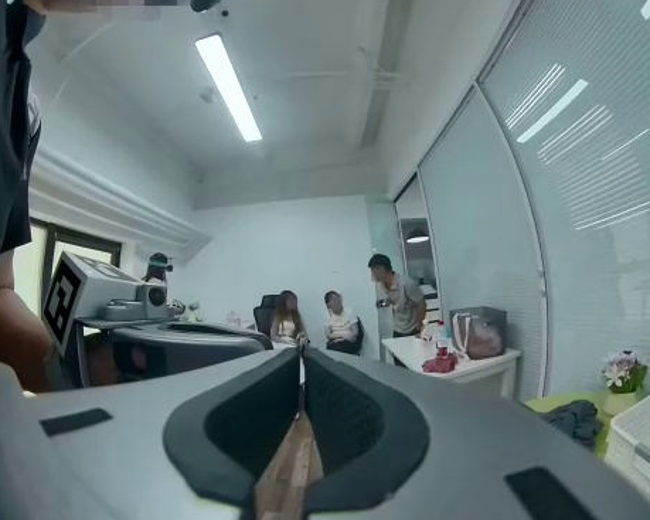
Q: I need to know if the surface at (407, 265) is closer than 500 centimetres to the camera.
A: yes
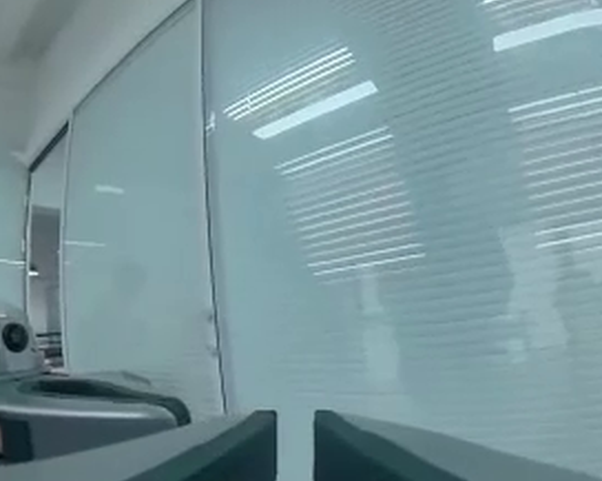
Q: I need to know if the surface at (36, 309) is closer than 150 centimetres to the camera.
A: no
